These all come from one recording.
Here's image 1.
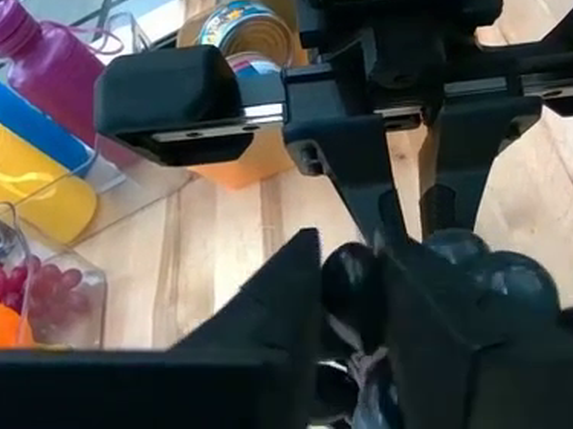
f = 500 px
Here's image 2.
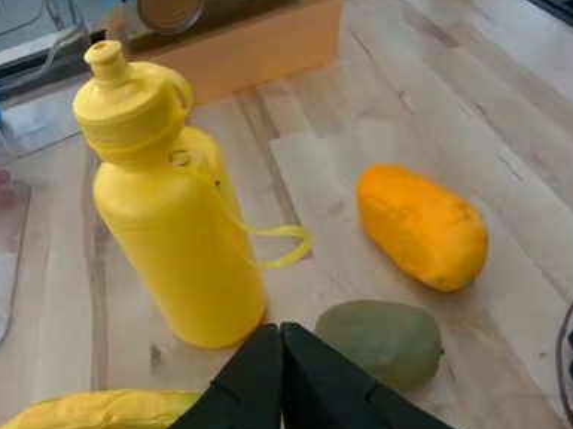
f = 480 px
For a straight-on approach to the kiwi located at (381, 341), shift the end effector 6.6 cm right and 7.4 cm down.
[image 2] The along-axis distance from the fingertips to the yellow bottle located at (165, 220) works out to 13.0 cm.
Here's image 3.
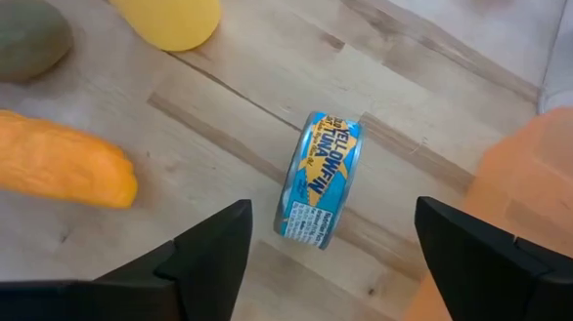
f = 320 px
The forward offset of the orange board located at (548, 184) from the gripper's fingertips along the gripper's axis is 14.2 cm.
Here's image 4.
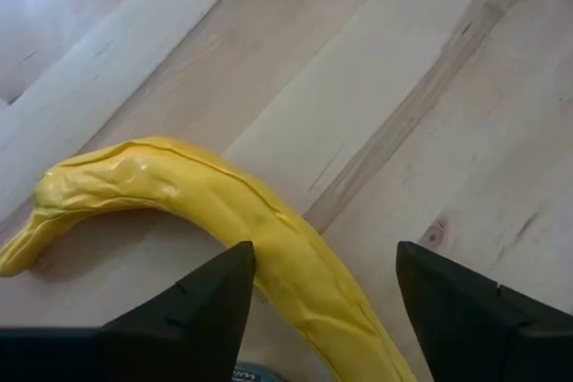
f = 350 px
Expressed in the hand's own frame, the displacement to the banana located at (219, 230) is 3.6 cm left, 0.5 cm up and 0.8 cm forward.
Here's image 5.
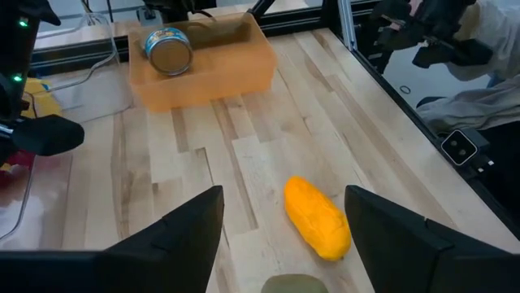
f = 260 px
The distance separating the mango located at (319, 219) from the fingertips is 21.6 cm.
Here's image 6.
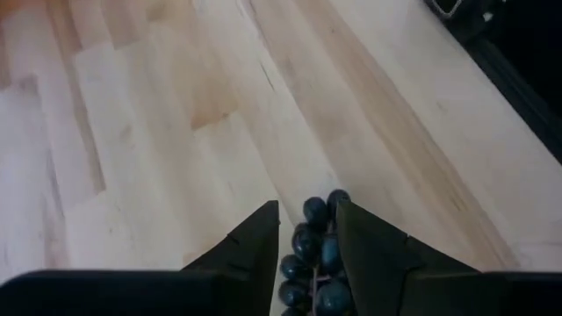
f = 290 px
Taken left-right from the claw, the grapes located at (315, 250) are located 1.0 cm right.
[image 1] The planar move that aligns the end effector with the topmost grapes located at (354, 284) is 0.0 cm right and 0.4 cm down.
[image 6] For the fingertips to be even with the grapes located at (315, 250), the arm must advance 5.1 cm.
